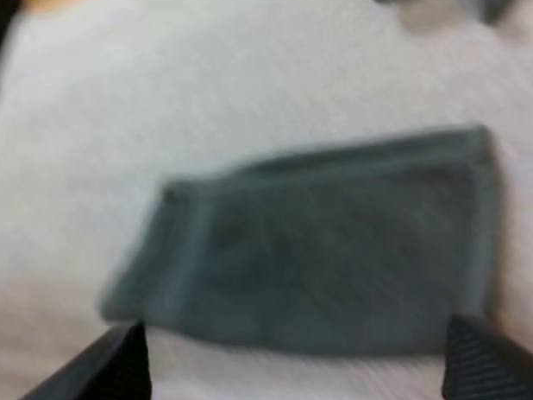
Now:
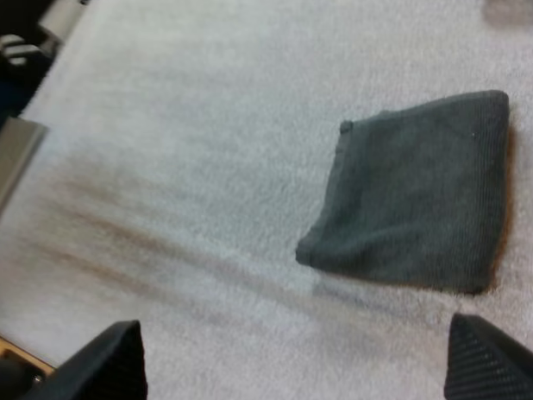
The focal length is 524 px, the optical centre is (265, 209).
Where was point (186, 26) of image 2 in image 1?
[70, 118]
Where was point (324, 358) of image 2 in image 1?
out of view
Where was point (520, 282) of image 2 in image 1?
out of view
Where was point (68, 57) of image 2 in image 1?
out of view
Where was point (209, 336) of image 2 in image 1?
out of view
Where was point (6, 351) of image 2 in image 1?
out of view
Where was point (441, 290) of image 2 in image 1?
hidden
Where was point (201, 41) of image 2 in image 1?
[89, 131]
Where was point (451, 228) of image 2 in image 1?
[439, 288]
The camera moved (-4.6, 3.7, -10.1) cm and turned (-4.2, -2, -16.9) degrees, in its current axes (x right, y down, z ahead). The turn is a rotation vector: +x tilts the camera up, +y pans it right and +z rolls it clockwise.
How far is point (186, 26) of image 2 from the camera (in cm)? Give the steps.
In image 1: (70, 118)
Lens distortion: small
With the camera's turn undone = (70, 118) rotated by (4.2, 2, 16.9) degrees = (127, 29)
Parallax in x = 127 - 186 = -59 px
Pixels from centre = 127 - 265 = -138 px
Depth = (focal length · move right - pixels from centre · move ahead) / parallax = (524 · (-4.6) - (-138) · (-10.1)) / (-59) = (-2410.4 - 1393.8) / (-59) = -3804.2 / (-59) = 64.5 cm
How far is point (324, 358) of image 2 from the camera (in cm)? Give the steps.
In image 1: out of view, so can't triangulate
Estimated depth ≈ 40.8 cm
